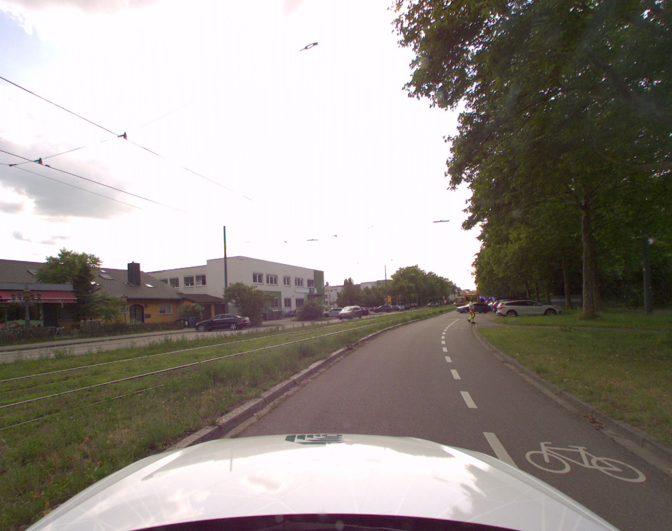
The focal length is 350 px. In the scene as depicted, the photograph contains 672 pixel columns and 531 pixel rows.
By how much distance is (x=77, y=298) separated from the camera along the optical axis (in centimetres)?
2633

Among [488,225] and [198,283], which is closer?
[488,225]

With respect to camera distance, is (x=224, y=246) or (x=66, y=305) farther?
(x=224, y=246)

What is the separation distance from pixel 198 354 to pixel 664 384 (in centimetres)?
1113

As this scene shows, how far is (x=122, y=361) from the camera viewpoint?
10283 millimetres

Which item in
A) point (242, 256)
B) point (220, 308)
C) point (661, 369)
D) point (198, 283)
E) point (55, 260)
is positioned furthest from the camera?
point (198, 283)

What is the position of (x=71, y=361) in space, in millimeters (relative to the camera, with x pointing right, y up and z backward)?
(-8400, -2985, -10195)

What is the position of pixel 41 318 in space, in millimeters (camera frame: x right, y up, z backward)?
(-23177, -4055, -25366)

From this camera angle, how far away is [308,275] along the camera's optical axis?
228 feet

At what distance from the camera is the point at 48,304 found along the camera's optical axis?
25.9 m

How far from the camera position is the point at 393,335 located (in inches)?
646

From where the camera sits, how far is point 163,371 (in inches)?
336

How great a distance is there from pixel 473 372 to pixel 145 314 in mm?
38605

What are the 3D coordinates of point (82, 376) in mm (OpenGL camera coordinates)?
(-6329, -2699, -8004)

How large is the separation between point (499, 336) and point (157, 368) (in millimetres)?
11761

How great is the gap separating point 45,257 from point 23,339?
413 inches

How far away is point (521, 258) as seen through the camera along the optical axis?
3362cm

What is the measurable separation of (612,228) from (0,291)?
130 ft

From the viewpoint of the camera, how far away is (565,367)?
7.26m

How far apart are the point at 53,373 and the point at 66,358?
2.48 meters

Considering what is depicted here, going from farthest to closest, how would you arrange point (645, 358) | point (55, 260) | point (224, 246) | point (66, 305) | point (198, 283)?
point (198, 283) > point (224, 246) > point (66, 305) > point (55, 260) > point (645, 358)

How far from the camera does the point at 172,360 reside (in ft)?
33.9

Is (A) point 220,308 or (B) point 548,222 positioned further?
(A) point 220,308
